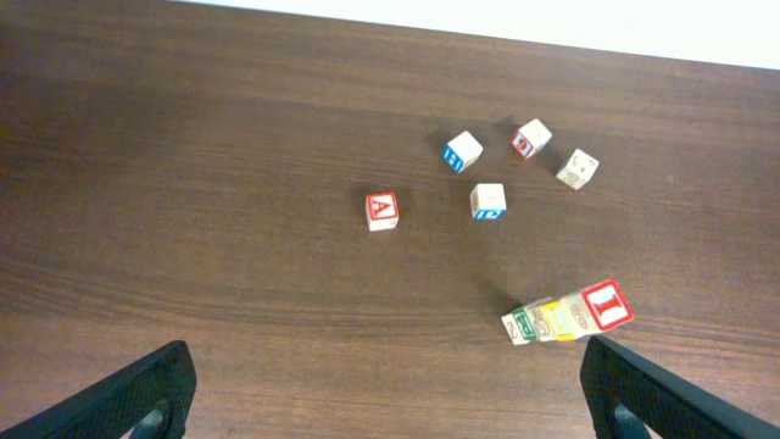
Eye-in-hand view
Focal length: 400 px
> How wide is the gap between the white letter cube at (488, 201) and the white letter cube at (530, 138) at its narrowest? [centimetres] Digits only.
7.0
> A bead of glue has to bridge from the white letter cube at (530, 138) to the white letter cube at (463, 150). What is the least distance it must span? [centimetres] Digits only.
5.4
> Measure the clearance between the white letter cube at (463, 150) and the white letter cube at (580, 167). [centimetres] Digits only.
10.0
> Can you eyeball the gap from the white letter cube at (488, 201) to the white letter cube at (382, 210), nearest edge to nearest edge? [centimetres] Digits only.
8.8
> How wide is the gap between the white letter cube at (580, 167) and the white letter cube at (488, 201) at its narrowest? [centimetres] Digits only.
8.4
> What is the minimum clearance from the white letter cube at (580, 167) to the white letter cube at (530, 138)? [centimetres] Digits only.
3.2
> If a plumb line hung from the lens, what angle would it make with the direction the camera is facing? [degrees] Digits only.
22
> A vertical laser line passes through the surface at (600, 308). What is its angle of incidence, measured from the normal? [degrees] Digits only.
2
